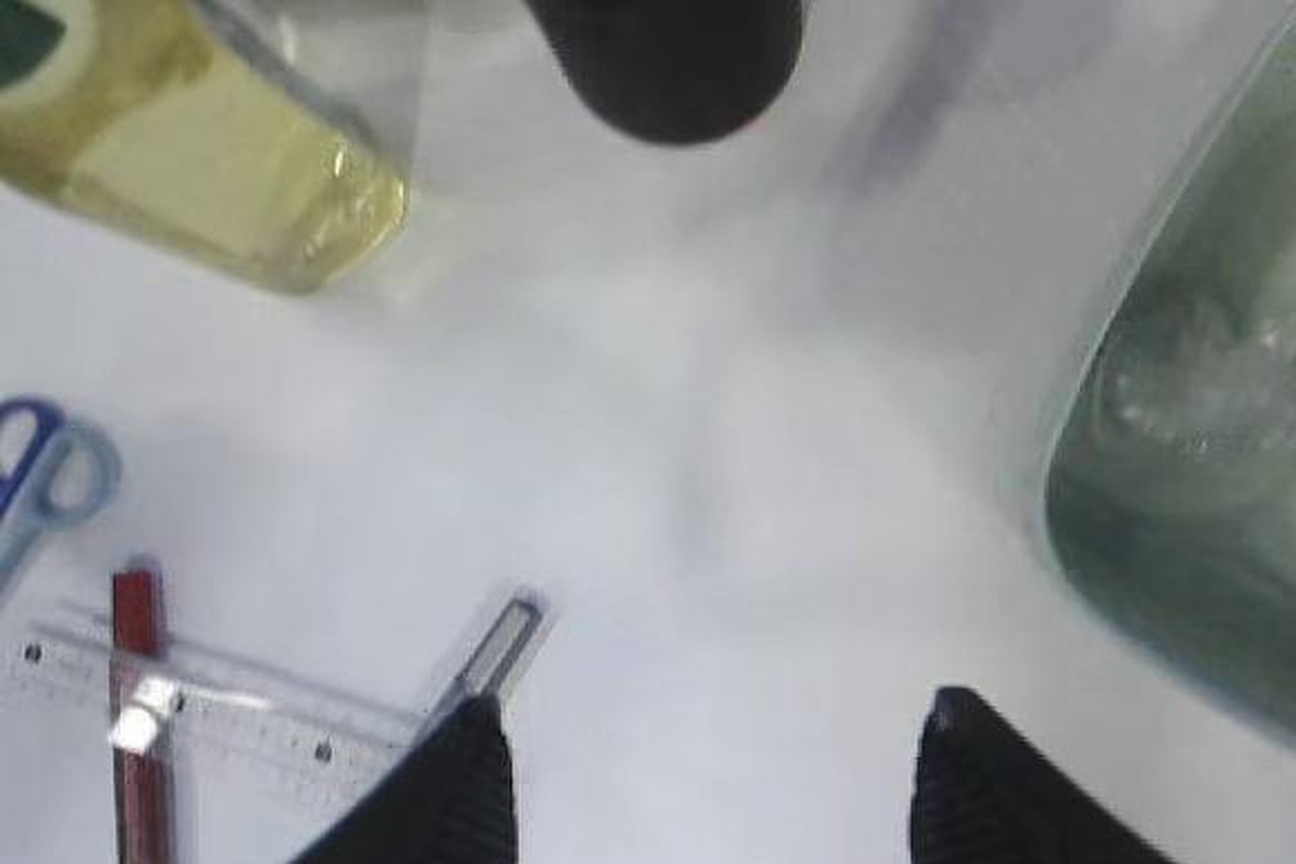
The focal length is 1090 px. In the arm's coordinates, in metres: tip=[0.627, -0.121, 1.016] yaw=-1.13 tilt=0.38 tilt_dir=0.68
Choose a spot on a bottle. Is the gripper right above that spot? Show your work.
Bottle: pixel (203, 156)
Going straight down, the gripper lands at: (759, 527)
Error right in the picture ~ -0.135 m
Error up in the picture ~ 0.098 m
Picture right, in the arm's axes = (cos(yaw), sin(yaw)) = (cos(-1.13), sin(-1.13)) = (0.427, -0.904)
Picture up, in the arm's axes = (-sin(yaw), cos(yaw)) = (0.904, 0.427)
Move = error right * picture right + error up * picture up = -0.135 * (0.427, -0.904) + 0.098 * (0.904, 0.427) = (0.031, 0.164) m
Goal = tip + move = (0.627, -0.121) + (0.031, 0.164) = (0.658, 0.043) m
Length of the move = sqrt(0.031**2 + 0.164**2) = 0.167 m
Lined up (within 0.02 m)? 0.167 >= 0.02, so no
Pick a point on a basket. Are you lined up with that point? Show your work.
Basket: pixel (1270, 446)
Going straight down, the gripper lands at: (759, 527)
Error right in the picture ~ 0.152 m
Error up in the picture ~ 0.027 m
Picture right, in the arm's axes = (cos(yaw), sin(yaw)) = (cos(-1.13), sin(-1.13)) = (0.427, -0.904)
Picture up, in the arm's axes = (-sin(yaw), cos(yaw)) = (0.904, 0.427)
Move = error right * picture right + error up * picture up = 0.152 * (0.427, -0.904) + 0.027 * (0.904, 0.427) = (0.089, -0.126) m
Goal = tip + move = (0.627, -0.121) + (0.089, -0.126) = (0.716, -0.247) m
Length of the move = sqrt(0.089**2 + (-0.126)**2) = 0.154 m
Lined up (within 0.02 m)? 0.154 >= 0.02, so no
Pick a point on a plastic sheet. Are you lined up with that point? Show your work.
Plastic sheet: pixel (1225, 401)
Going straight down, the gripper lands at: (759, 527)
Error right in the picture ~ 0.139 m
Error up in the picture ~ 0.039 m
Picture right, in the arm's axes = (cos(yaw), sin(yaw)) = (cos(-1.13), sin(-1.13)) = (0.427, -0.904)
Picture up, in the arm's axes = (-sin(yaw), cos(yaw)) = (0.904, 0.427)
Move = error right * picture right + error up * picture up = 0.139 * (0.427, -0.904) + 0.039 * (0.904, 0.427) = (0.095, -0.109) m
Goal = tip + move = (0.627, -0.121) + (0.095, -0.109) = (0.722, -0.230) m
Length of the move = sqrt(0.095**2 + (-0.109)**2) = 0.145 m
Lined up (within 0.02 m)? 0.145 >= 0.02, so no
